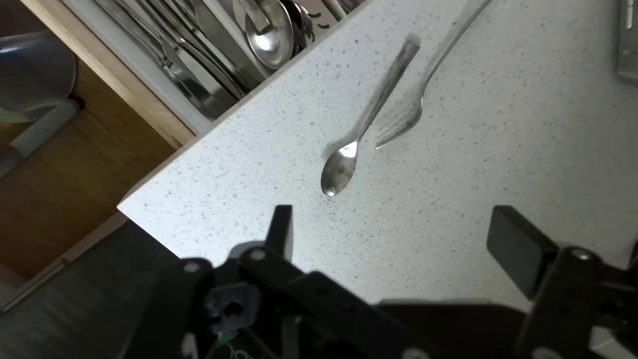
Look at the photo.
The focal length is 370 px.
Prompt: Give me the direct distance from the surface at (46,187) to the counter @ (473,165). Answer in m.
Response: Somewhere around 1.598 metres.

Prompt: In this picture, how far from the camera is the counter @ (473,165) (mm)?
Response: Close to 412 millimetres.

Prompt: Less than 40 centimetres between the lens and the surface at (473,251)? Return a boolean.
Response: False

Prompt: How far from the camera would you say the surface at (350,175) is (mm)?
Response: Depth: 395 millimetres.

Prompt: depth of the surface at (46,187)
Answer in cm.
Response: I'd say 142.0 centimetres.

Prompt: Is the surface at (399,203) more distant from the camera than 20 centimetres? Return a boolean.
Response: True

